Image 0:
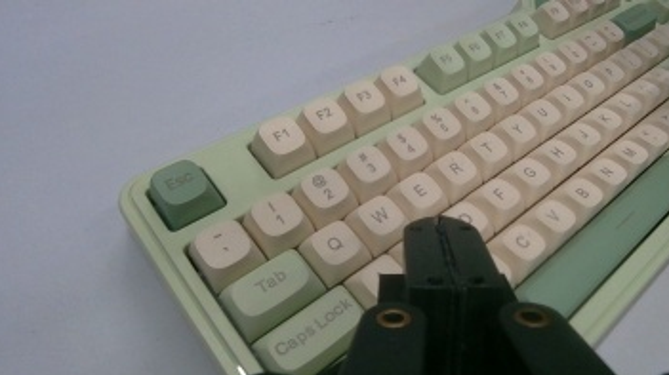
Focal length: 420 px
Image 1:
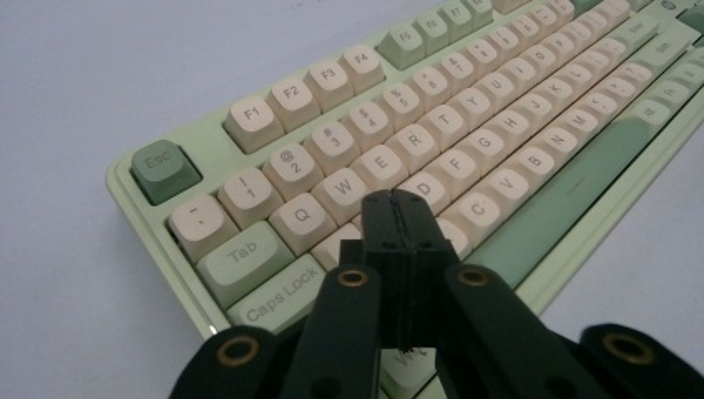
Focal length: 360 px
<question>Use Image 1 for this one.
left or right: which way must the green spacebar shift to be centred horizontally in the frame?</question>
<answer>left</answer>
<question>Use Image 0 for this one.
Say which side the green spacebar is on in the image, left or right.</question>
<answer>right</answer>
